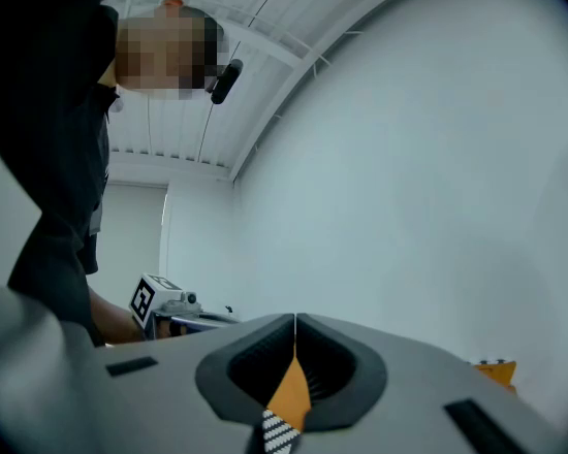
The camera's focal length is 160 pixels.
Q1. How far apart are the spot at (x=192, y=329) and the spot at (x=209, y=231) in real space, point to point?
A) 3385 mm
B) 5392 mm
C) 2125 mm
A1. C

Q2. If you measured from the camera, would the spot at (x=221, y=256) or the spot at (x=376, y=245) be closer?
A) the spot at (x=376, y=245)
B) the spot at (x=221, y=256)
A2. A

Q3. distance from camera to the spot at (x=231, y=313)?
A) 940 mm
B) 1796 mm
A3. B

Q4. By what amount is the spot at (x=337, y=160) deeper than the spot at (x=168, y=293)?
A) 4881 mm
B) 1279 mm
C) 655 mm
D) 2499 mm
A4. C

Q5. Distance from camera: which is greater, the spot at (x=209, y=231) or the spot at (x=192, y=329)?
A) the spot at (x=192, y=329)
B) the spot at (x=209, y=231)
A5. B

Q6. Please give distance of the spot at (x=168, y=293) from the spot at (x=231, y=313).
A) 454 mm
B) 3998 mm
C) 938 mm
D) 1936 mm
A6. D

